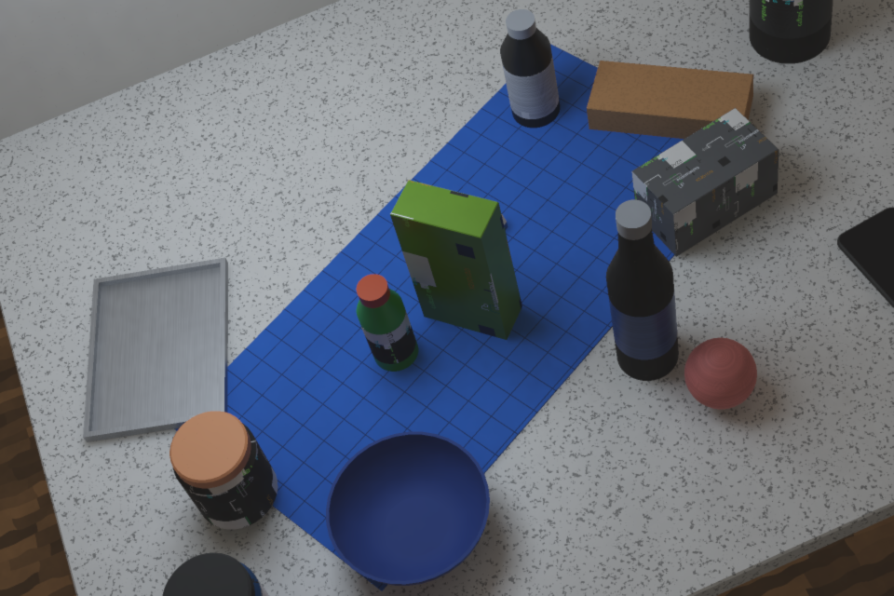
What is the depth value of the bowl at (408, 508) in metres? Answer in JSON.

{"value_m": 1.38}

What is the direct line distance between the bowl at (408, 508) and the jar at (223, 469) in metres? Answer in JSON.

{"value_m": 0.18}

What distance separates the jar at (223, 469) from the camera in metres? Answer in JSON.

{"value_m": 1.32}

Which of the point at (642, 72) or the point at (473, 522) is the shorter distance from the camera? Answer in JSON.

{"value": "point at (473, 522)"}

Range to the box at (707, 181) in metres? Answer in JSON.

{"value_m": 1.44}

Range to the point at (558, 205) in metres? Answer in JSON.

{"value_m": 1.55}

